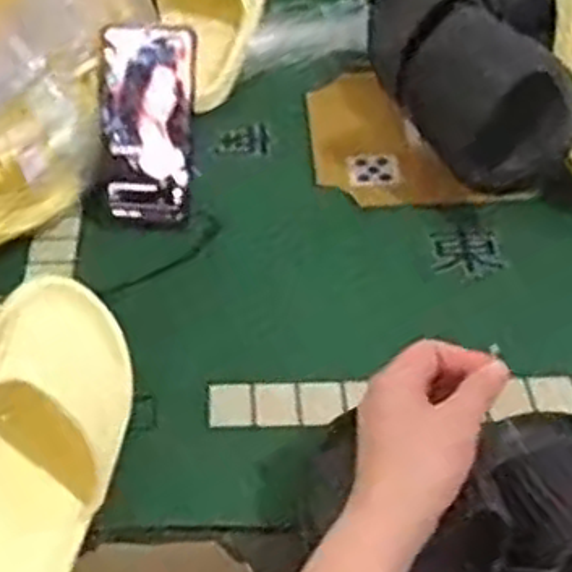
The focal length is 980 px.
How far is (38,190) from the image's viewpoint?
2.491ft

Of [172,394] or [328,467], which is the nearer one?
[328,467]

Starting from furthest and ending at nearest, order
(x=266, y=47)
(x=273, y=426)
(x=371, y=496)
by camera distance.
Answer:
(x=266, y=47), (x=273, y=426), (x=371, y=496)

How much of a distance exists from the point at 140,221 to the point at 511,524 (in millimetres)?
417

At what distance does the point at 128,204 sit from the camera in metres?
0.83

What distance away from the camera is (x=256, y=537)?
1.911ft

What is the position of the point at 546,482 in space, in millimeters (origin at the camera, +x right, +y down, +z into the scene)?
(142, 109, 557)

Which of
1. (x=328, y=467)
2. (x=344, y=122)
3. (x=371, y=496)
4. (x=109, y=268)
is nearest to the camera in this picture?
(x=371, y=496)

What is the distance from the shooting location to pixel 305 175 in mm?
903

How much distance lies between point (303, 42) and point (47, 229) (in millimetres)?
403

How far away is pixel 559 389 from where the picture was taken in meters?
0.69

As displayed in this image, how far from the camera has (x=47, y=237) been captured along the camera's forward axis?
81.5 centimetres

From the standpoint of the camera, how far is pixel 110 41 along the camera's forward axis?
78.5 centimetres

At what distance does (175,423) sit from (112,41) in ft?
1.05

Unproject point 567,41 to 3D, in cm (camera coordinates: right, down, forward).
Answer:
(23.3, -20.3, 87.7)

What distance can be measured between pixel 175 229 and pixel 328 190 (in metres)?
0.15

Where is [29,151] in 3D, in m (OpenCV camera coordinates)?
(-0.197, -0.104, 0.739)

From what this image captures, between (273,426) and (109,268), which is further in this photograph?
(109,268)

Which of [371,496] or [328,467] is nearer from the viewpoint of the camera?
[371,496]

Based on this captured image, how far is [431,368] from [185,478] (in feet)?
0.58

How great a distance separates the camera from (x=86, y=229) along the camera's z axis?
0.82 metres

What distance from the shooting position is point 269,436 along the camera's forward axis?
0.66m

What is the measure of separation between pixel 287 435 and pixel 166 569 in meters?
0.14
